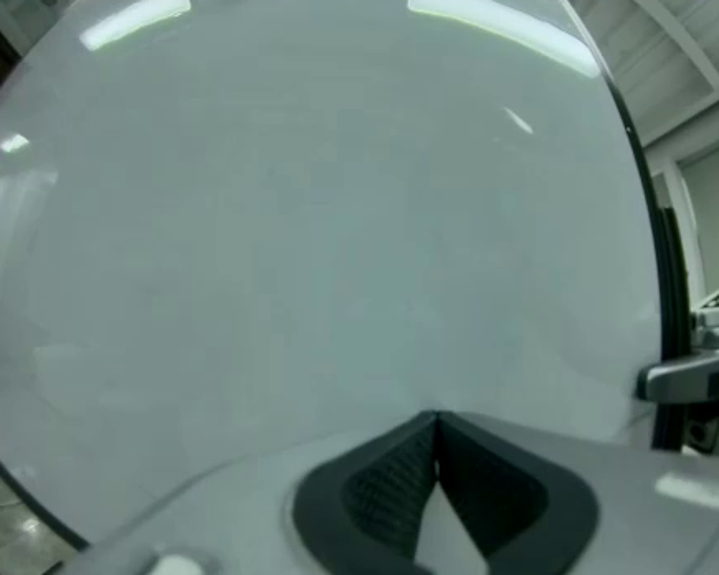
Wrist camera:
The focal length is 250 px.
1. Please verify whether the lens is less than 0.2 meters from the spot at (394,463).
Yes
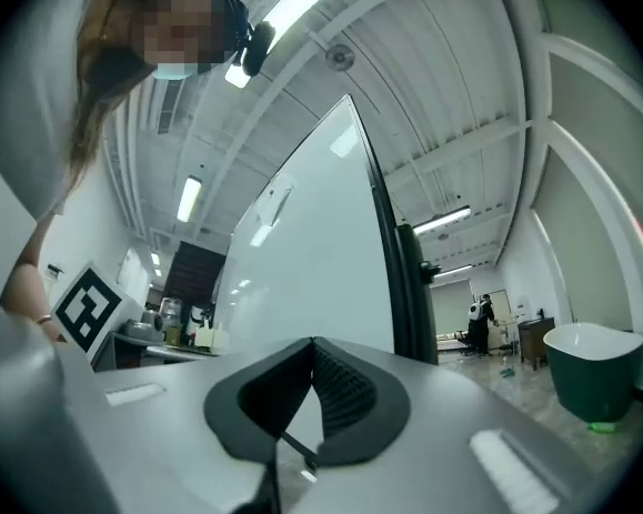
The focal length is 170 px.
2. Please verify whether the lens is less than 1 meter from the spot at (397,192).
No
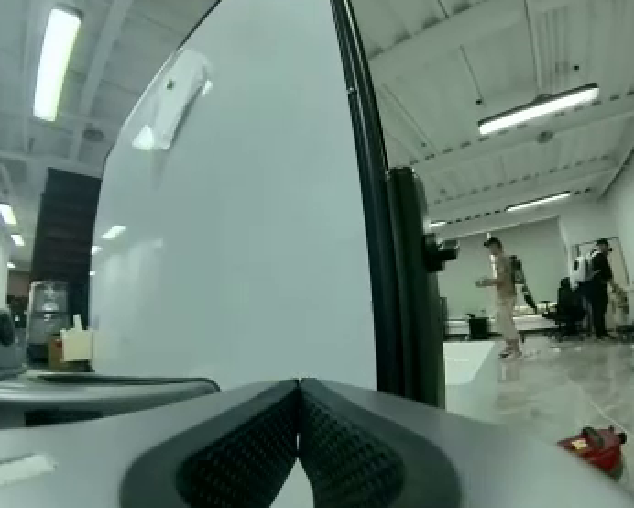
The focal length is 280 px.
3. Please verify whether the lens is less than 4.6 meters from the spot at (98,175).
Yes
